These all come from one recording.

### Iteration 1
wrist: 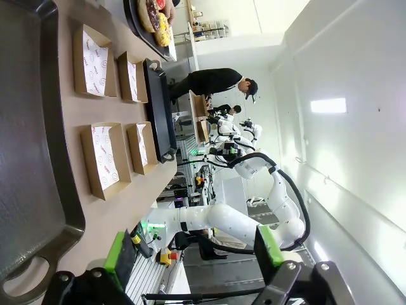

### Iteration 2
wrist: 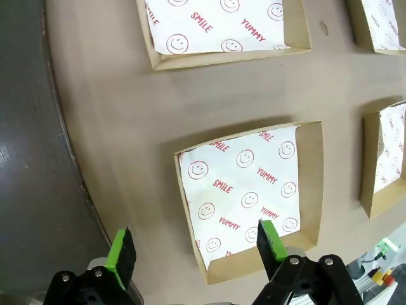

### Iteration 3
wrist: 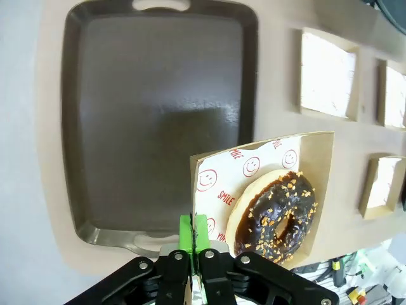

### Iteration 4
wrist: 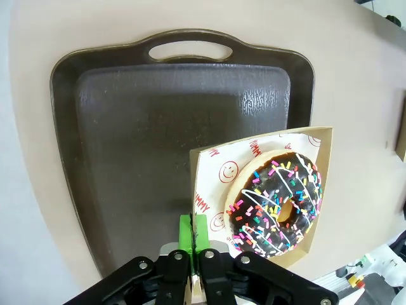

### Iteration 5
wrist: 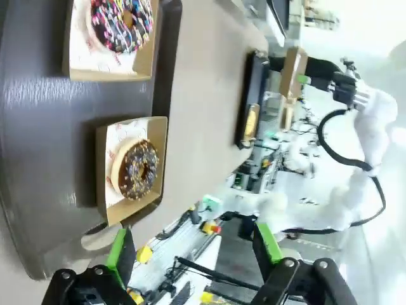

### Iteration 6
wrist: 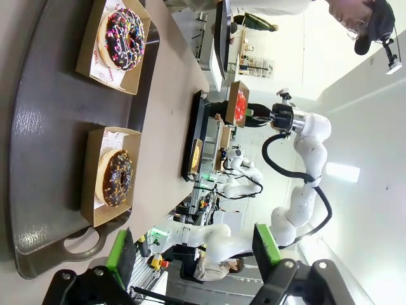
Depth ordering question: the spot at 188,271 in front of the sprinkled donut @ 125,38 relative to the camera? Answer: no
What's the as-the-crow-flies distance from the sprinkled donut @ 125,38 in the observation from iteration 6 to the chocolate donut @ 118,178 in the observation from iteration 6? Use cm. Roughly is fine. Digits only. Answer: 21
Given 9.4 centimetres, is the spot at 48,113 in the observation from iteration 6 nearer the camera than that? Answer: no
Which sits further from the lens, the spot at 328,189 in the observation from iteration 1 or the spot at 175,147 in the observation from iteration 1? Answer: spot at 328,189 in the observation from iteration 1
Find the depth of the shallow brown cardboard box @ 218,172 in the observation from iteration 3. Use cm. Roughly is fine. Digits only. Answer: 16
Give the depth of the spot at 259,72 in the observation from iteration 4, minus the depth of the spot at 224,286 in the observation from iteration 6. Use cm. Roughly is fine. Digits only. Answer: -364
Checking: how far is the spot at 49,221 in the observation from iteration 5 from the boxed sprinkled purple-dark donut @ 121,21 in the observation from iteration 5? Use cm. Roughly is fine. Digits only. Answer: 26
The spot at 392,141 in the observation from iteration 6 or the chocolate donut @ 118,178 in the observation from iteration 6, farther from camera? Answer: spot at 392,141 in the observation from iteration 6
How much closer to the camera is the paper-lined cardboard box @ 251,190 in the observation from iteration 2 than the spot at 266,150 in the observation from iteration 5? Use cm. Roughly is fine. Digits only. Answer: 253
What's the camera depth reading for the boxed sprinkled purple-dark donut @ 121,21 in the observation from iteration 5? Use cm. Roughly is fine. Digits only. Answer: 22
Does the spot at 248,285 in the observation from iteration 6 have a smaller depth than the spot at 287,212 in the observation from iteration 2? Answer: no
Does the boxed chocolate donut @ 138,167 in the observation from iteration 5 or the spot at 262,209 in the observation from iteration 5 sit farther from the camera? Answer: spot at 262,209 in the observation from iteration 5
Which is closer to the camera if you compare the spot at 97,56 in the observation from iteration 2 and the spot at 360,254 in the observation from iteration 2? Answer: spot at 97,56 in the observation from iteration 2
